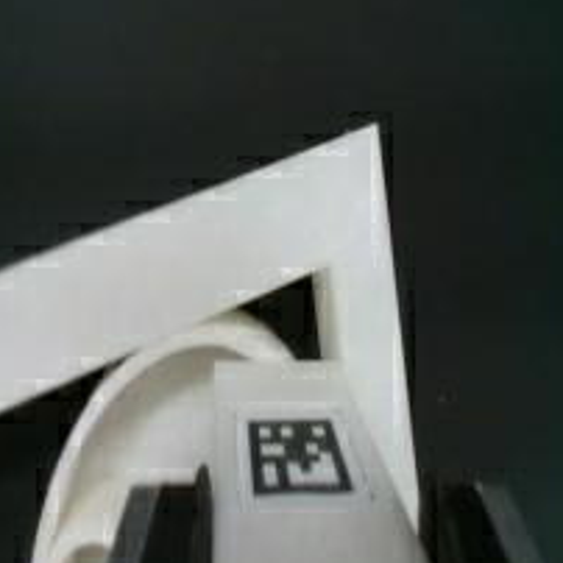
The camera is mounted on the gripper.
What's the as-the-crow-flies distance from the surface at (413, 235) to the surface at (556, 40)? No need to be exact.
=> 7cm
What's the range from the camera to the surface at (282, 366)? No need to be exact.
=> 12cm
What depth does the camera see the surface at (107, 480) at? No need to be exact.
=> 14cm
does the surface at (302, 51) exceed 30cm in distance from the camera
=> nope
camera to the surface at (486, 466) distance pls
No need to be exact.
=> 18cm
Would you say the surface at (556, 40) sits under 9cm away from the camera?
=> nope
